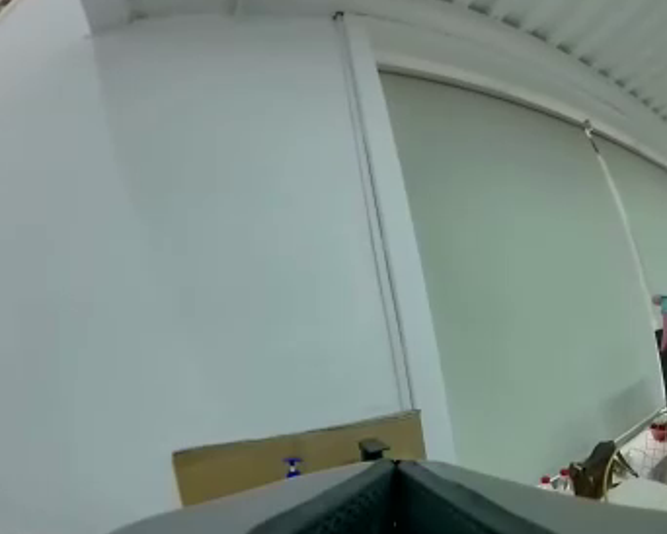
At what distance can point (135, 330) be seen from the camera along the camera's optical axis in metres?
0.70

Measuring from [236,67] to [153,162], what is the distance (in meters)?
0.51

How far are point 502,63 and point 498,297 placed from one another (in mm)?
1482

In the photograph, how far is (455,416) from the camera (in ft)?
2.91

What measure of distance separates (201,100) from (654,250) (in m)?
2.91

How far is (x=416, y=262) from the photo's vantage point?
2.749 feet

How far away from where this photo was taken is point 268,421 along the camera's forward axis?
0.66 m

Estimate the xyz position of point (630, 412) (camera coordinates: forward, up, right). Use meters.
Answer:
(0.980, -0.763, 1.626)

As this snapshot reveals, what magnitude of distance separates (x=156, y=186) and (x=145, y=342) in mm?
454

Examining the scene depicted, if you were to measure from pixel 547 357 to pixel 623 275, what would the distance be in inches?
38.08

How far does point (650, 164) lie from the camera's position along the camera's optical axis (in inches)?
74.47

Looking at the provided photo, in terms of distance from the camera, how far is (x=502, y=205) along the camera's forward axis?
1.26m

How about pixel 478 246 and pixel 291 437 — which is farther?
pixel 478 246

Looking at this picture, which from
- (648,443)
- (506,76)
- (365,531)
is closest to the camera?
(365,531)

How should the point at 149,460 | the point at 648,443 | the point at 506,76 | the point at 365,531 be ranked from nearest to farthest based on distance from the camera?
the point at 365,531, the point at 149,460, the point at 648,443, the point at 506,76

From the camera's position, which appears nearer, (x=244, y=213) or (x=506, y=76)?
(x=244, y=213)

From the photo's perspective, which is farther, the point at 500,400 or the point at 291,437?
the point at 500,400

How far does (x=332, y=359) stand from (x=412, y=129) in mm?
1140

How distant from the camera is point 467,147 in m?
1.35

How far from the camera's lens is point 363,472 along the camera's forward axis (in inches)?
3.36

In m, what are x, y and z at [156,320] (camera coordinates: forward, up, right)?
(0.718, -0.125, -0.458)

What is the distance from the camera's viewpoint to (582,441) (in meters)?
0.89

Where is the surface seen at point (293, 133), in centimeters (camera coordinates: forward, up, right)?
(97.9, 44.8, -14.1)
